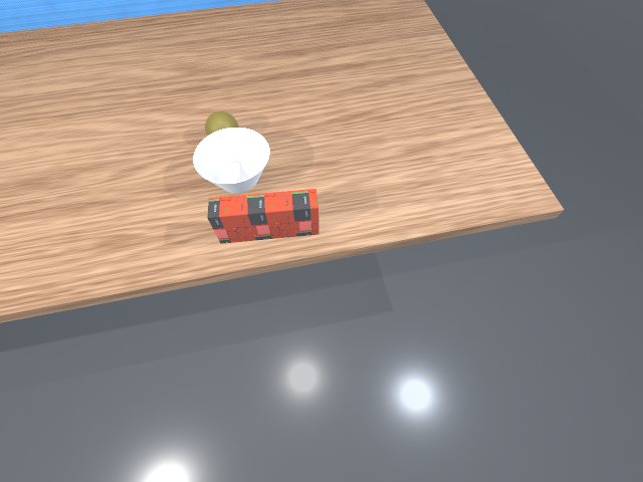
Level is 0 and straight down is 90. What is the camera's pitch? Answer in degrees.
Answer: 60°
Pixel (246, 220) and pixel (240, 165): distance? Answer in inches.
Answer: 7 inches
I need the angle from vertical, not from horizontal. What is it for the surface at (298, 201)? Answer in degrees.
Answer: 90°
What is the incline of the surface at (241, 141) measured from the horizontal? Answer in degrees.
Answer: 65°
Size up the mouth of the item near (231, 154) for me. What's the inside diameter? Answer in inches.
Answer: 5 inches
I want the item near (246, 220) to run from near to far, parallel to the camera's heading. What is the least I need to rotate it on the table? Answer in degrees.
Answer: 85°
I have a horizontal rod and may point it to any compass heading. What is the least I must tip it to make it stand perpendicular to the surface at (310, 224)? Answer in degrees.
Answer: 0°
